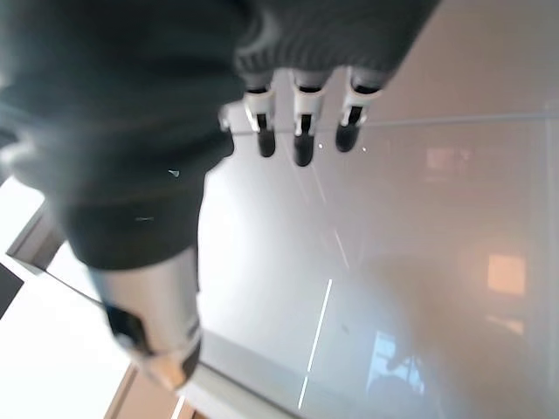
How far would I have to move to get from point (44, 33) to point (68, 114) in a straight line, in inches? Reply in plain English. The estimated distance from point (68, 114) to point (44, 33) is 0.4 inches.
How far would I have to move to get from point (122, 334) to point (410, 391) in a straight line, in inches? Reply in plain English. The estimated distance from point (410, 391) to point (122, 334) is 9.3 inches.
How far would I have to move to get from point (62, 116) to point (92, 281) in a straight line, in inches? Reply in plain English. The estimated distance from point (92, 281) to point (62, 116) is 1.5 inches.
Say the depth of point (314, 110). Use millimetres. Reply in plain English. Point (314, 110) sits 164 millimetres from the camera.
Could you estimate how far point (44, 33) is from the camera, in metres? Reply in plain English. From the viewpoint of this photo, point (44, 33) is 0.038 metres away.
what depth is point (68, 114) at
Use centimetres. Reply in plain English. In camera coordinates, point (68, 114) has a depth of 4.3 centimetres.
